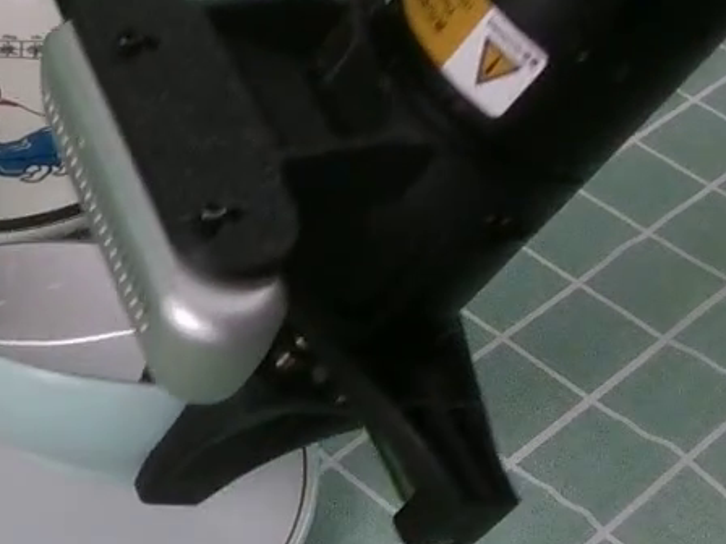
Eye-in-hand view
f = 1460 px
greater camera distance (the surface at (342, 68), the surface at (20, 267)) = The surface at (20, 267)
the surface at (273, 405) distance from lens = 0.348 m
the surface at (397, 57) observed depth = 0.312 m
distance from the surface at (20, 267) to the surface at (342, 68) = 0.152 m
camera depth of the surface at (21, 425) = 0.395 m
the surface at (182, 420) z distance from camera = 0.370 m
distance between the surface at (273, 405) and the surface at (598, 509) = 0.191 m
the surface at (598, 509) distance from viewpoint = 0.503 m
